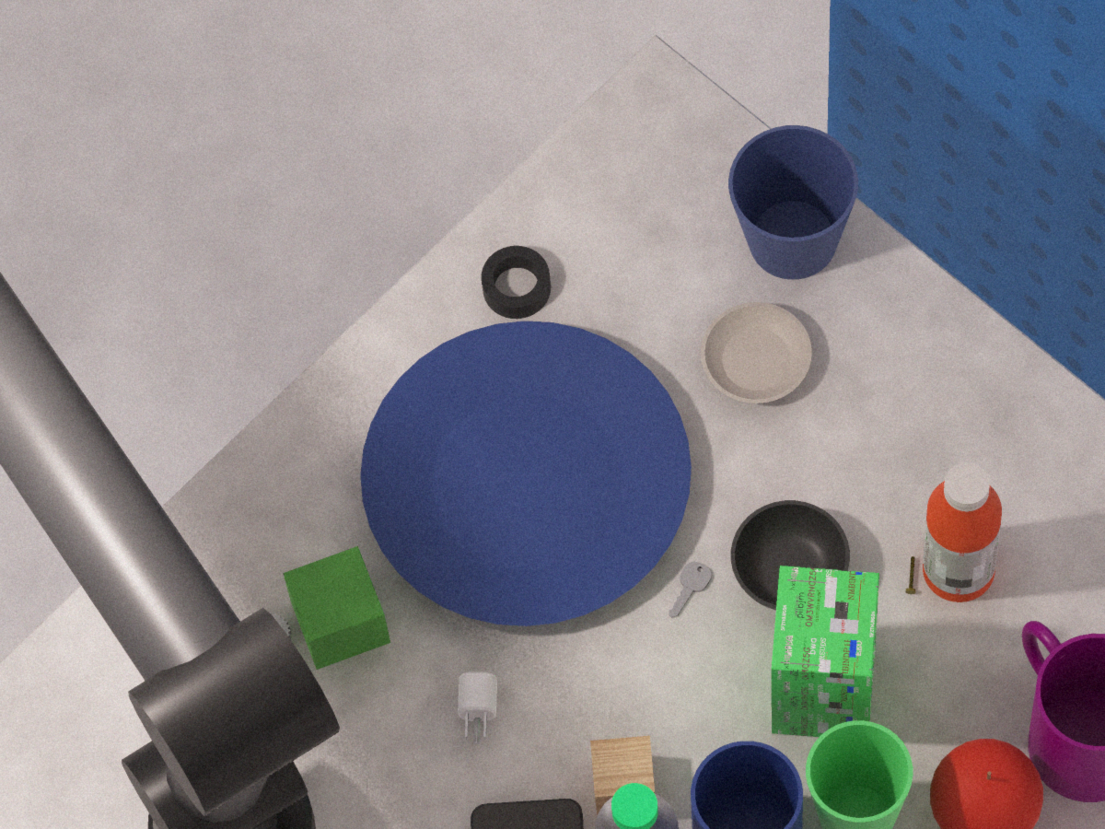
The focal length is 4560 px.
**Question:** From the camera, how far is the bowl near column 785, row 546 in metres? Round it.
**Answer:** 3.2 m

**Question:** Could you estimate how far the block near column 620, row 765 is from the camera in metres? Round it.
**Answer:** 3.1 m

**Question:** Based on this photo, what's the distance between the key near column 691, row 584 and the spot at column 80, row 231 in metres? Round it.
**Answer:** 1.3 m

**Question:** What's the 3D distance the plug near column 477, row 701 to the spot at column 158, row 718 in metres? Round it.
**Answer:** 0.5 m

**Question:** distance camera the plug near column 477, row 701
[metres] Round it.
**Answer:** 3.1 m

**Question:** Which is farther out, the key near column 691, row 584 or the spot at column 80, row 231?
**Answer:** The spot at column 80, row 231

